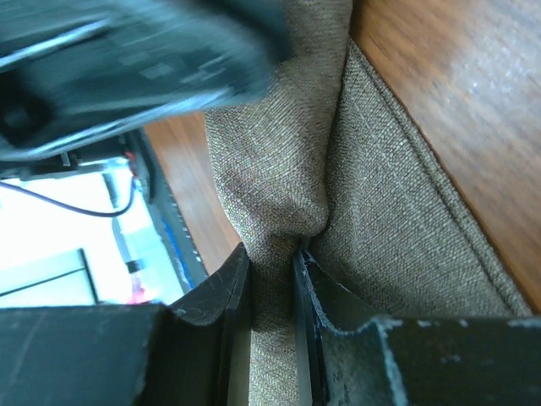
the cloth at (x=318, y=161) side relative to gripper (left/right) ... right
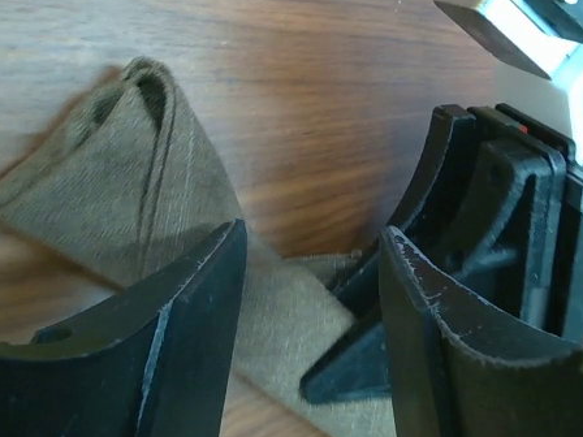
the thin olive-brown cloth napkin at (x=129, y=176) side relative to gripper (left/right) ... left
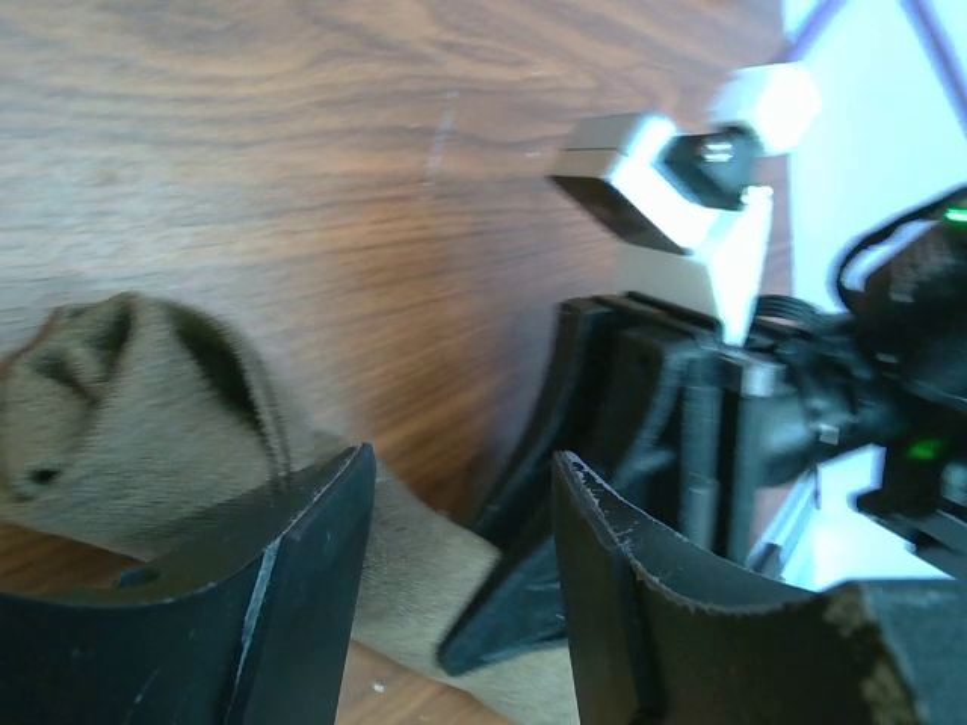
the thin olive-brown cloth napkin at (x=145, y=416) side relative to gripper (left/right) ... left
